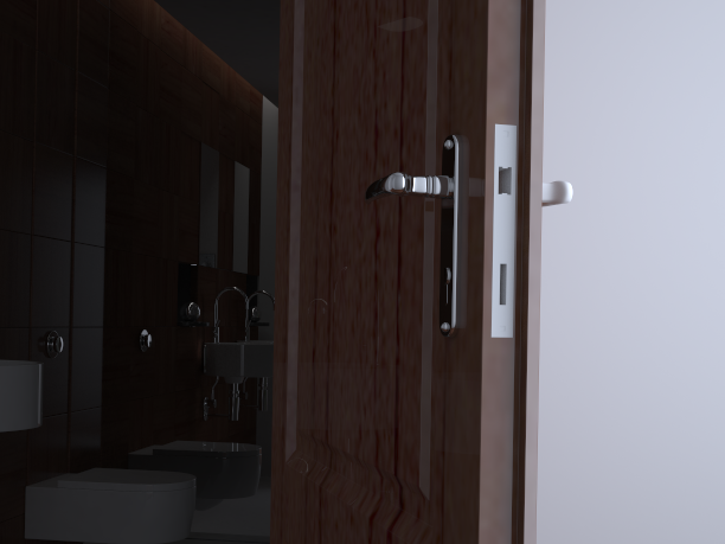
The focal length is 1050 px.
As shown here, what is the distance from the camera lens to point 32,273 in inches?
141

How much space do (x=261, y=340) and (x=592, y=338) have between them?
2.85 m

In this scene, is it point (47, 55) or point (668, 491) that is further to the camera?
point (47, 55)

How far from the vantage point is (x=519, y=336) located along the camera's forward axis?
2.23 ft

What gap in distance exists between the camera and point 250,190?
4106mm

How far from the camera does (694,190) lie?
4.28 feet

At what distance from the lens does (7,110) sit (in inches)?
135

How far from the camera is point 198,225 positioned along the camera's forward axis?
13.6 ft

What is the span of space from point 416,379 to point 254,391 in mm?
3315

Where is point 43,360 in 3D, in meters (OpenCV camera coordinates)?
(-1.12, 0.31, 3.66)

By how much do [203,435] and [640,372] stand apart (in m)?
2.99

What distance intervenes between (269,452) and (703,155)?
117 inches

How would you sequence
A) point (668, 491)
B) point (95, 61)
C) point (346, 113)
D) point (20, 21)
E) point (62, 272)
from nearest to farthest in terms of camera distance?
point (346, 113)
point (668, 491)
point (20, 21)
point (62, 272)
point (95, 61)

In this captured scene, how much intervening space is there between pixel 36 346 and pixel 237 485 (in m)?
0.97

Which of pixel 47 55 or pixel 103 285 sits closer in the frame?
pixel 47 55

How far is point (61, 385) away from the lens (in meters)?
3.80

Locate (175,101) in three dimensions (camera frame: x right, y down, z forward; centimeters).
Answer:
(-74, -67, 417)

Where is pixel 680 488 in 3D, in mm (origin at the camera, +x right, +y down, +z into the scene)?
(390, 266, 1287)

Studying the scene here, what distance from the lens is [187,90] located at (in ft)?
13.7

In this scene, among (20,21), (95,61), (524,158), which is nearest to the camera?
(524,158)

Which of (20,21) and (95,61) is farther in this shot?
(95,61)

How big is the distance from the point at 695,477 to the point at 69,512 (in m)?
2.68

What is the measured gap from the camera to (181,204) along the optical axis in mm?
4146
